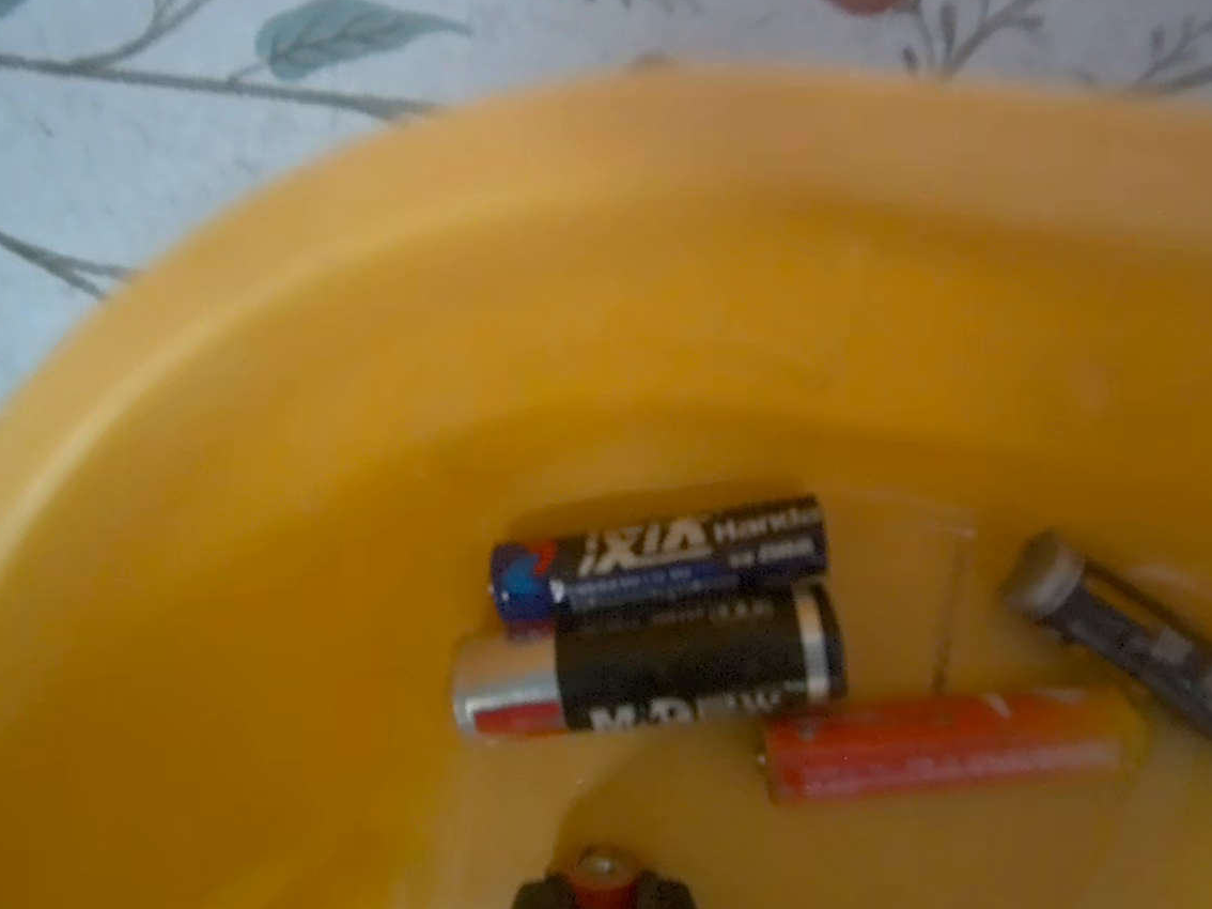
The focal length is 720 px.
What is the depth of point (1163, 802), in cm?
9.4
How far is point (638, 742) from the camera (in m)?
0.099
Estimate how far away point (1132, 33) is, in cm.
9.4
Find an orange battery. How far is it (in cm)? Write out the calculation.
Position in the image: (920, 744)
Edge pixels: (763, 759), (1147, 725)
Size in the image = √((1147 - 763)² + (759 - 725)²) = 386 px
Actual size ≈ 4.9 cm
Distance = focal length × actual size / size in the image = 720 × 4.9 / 386 = 9.1 cm
